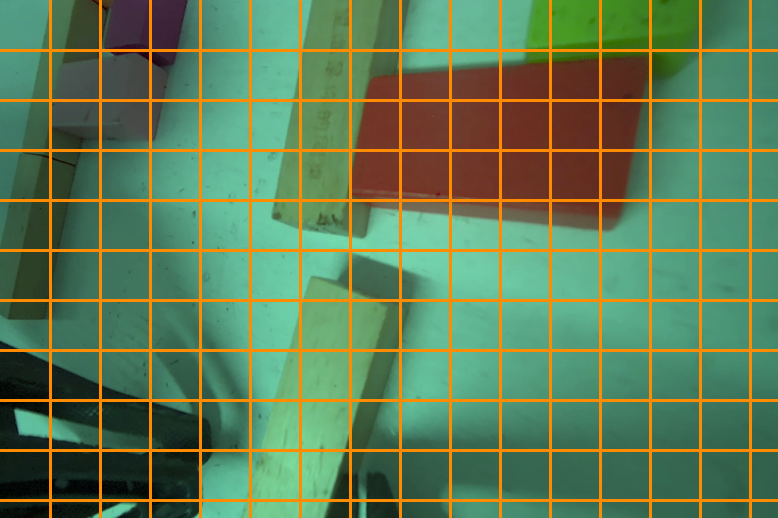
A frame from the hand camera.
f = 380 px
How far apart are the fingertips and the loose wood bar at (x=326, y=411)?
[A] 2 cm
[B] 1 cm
[A]
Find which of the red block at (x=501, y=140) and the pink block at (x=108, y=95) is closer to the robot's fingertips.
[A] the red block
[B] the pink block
[A]
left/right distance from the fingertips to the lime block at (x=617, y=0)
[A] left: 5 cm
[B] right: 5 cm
[B]
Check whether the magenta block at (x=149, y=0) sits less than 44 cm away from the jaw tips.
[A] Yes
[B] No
[A]
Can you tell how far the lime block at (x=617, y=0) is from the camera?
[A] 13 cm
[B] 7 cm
[B]
